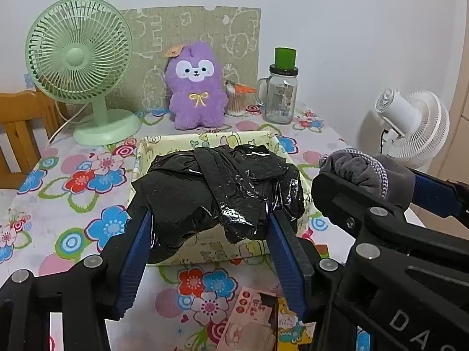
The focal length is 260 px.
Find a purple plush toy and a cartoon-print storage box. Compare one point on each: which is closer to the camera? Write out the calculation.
Purple plush toy: pixel (193, 75), depth ~ 58.6 cm
Cartoon-print storage box: pixel (209, 245), depth ~ 26.8 cm
Compare the depths: 26.8 < 58.6
Closer to the camera: cartoon-print storage box
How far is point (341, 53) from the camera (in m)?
0.71
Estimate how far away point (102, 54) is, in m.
0.42
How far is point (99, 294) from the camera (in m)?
0.06
